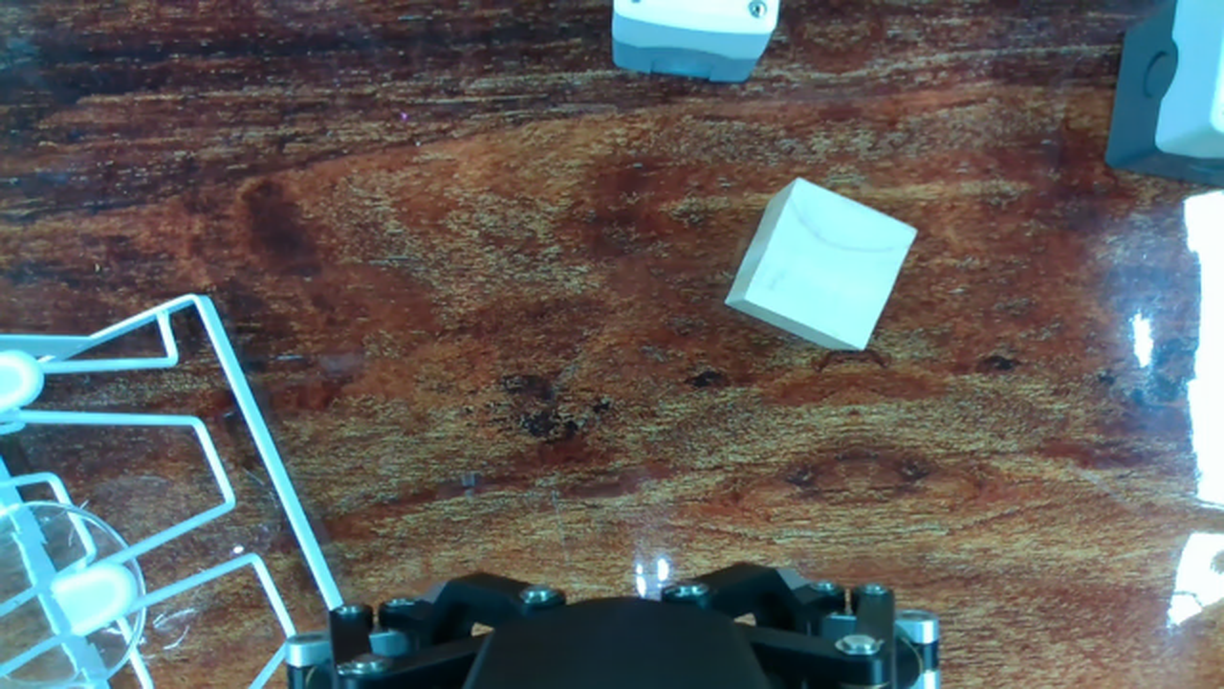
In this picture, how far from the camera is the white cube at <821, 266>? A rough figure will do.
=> 38 centimeters.
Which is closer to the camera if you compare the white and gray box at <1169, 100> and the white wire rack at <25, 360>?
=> The white wire rack.
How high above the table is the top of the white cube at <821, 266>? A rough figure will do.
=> 6 centimeters.
